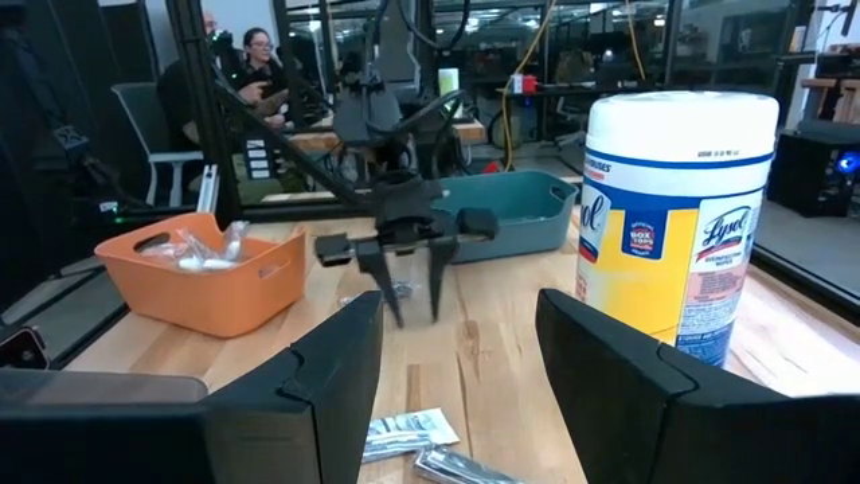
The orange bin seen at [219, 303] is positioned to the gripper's left.
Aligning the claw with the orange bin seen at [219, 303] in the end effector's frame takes 210 millimeters to the left and 142 millimeters down.
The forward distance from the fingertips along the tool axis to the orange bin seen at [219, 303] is 269 millimeters.
